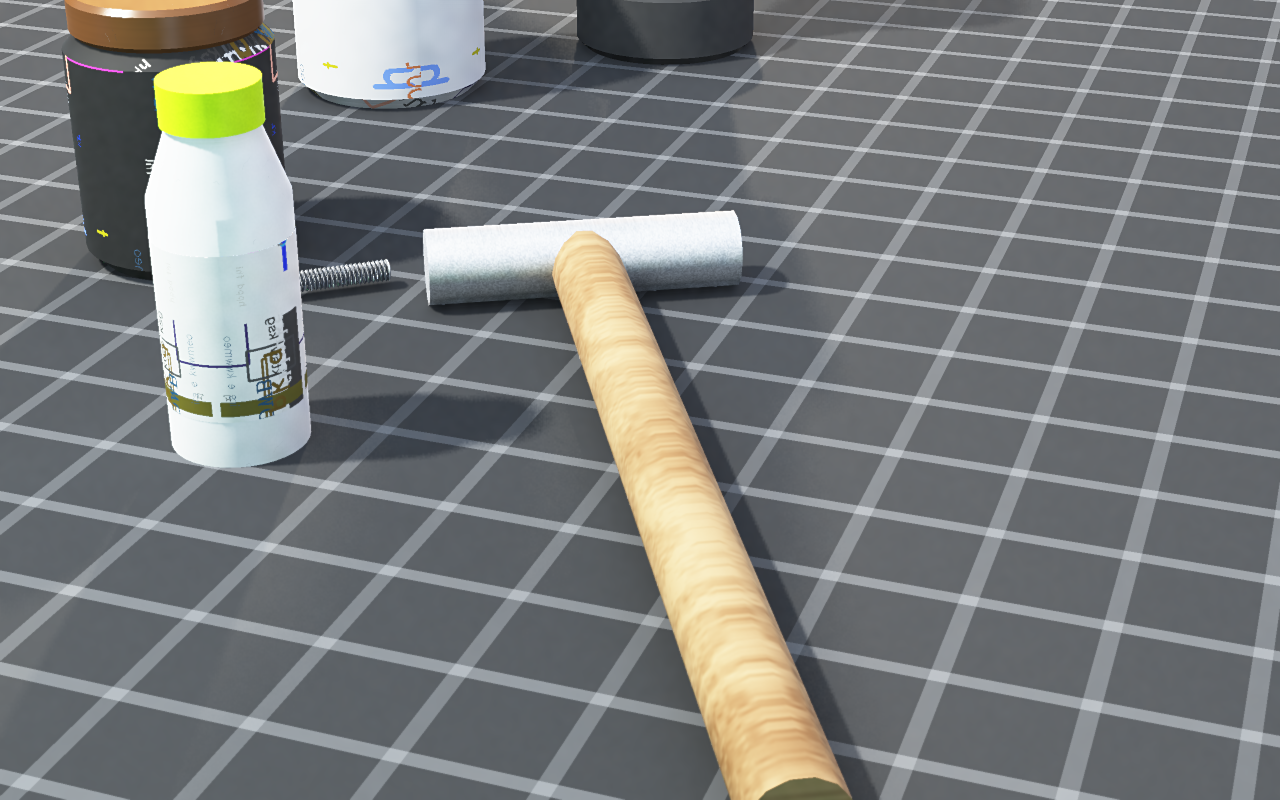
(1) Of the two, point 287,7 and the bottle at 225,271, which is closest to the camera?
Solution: The closer one is the bottle at 225,271.
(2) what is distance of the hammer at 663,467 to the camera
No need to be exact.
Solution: Close to 558 millimetres.
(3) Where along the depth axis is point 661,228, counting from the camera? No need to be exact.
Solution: It's 717 millimetres away.
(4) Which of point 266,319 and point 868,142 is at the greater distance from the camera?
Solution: Point 868,142 is further away.
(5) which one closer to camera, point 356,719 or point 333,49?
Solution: I'd say point 356,719.
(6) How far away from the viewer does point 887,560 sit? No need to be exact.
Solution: 562 millimetres or so.
